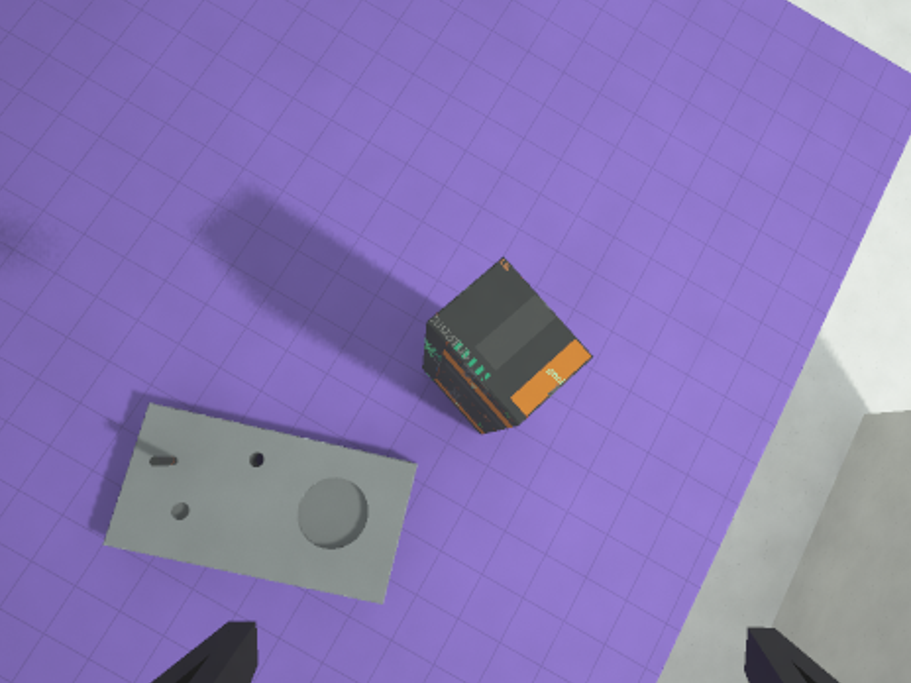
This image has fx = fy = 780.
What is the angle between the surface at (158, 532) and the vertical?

Around 90 deg.

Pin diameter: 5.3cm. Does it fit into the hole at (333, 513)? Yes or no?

No.

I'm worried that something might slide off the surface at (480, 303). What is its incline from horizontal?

Around 0 deg.

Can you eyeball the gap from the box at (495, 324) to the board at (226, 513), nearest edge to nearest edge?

Around 3.3cm.

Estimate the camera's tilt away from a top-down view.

Around 8 deg.

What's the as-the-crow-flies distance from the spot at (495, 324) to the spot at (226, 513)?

Around 18.7cm.

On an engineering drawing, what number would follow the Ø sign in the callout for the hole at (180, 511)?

Around 0.8cm.

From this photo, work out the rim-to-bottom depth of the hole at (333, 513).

Around 0.6cm.

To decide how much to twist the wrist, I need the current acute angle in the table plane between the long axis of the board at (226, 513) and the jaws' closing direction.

Around 12 deg.

